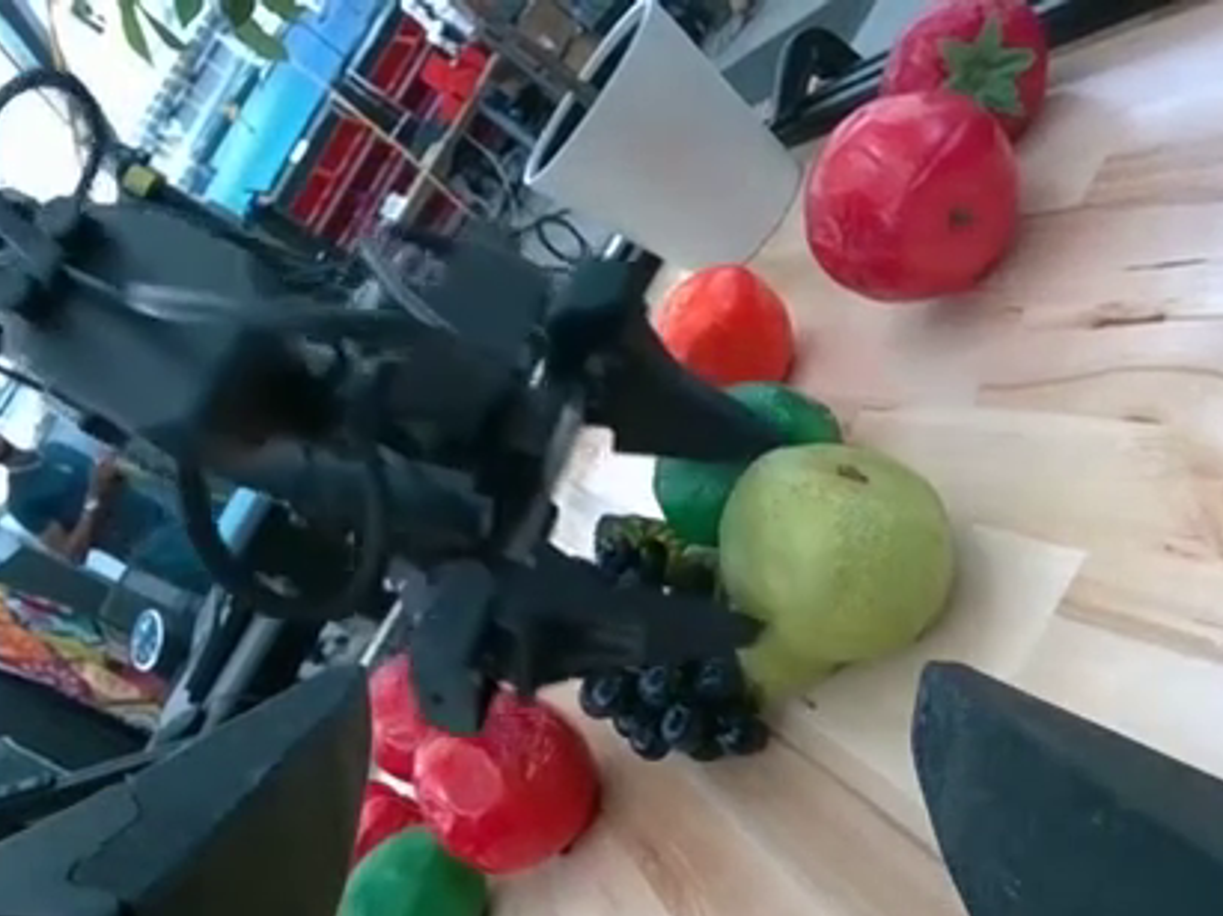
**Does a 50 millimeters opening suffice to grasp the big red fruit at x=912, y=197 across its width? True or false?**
False

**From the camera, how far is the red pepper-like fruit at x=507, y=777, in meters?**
About 0.414 meters

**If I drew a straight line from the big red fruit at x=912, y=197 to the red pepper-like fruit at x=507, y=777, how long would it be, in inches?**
About 11.1 inches

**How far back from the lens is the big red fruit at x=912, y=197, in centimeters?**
About 36.1 centimeters

